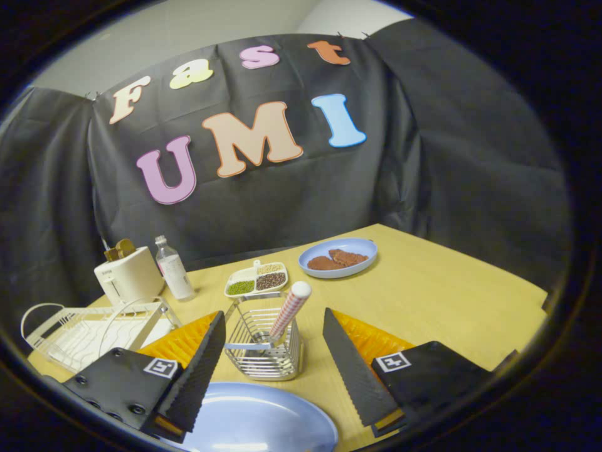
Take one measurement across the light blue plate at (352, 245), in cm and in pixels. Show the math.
True size ≈ 19.8 cm
Opposite edges: (298, 264), (377, 252)
Size in pixels = sqrt((377 - 298)^2 + (264 - 252)^2) = 80 px
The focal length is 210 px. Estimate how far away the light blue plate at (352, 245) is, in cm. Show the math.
Distance = focal length * true size / size in pixels = 210 * 19.8 / 80 = 52.0 cm
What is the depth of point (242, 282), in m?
0.494
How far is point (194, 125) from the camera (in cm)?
72.1
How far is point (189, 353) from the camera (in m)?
0.084
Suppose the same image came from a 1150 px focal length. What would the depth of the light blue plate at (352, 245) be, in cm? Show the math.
Distance = focal length * true size / size in pixels = 1150 * 19.8 / 80 = 284.6 cm
